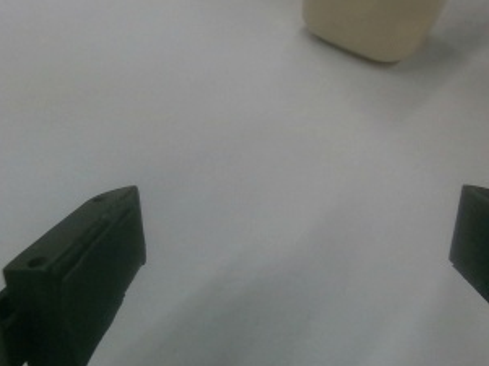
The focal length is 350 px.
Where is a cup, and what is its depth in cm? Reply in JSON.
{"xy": [374, 21], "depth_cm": 20.6}
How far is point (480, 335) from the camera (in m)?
0.13
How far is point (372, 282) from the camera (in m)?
0.14
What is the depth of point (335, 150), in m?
0.18
